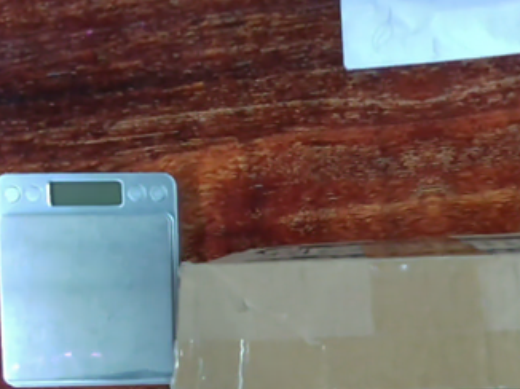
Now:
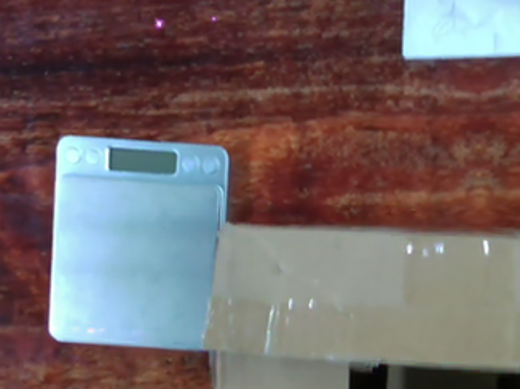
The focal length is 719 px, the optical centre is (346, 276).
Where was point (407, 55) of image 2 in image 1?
[349, 65]
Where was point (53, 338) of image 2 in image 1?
[8, 384]
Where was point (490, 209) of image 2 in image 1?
[444, 216]
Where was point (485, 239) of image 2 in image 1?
[448, 258]
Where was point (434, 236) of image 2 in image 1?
[398, 259]
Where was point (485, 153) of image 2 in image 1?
[435, 160]
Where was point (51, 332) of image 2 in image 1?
[5, 378]
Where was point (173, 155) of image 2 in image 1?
[117, 185]
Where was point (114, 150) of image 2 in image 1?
[54, 185]
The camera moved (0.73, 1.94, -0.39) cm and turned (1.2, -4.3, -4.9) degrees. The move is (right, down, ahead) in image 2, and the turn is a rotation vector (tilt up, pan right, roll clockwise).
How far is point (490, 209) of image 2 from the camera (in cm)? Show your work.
In image 1: (444, 216)
Lens distortion: small
Without the rotation = (444, 216) rotated by (-1.2, 4.3, 4.9) degrees = (504, 241)
Shift in y = 241 − 209 = 32 px
Pixels from centre = 241 − 276 = -35 px
Depth = (focal length × move down − pixels from centre × move ahead) / shift = (719 × 1.94 − (-35) × (-0.39)) / 32 = (1394.86 − 13.65) / 32 = 1381.21 / 32 = 43.2 cm
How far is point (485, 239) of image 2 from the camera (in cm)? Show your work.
In image 1: (448, 258)
Lens distortion: small
Without the rotation = (448, 258) rotated by (-1.2, 4.3, 4.9) degrees = (504, 284)
Shift in y = 284 − 239 = 45 px
Pixels from centre = 284 − 276 = 8 px
Depth = (focal length × move down − pixels from centre × move ahead) / shift = (719 × 1.94 − 8 × (-0.39)) / 45 = (1394.86 − (-3.12)) / 45 = 1397.98 / 45 = 31.1 cm
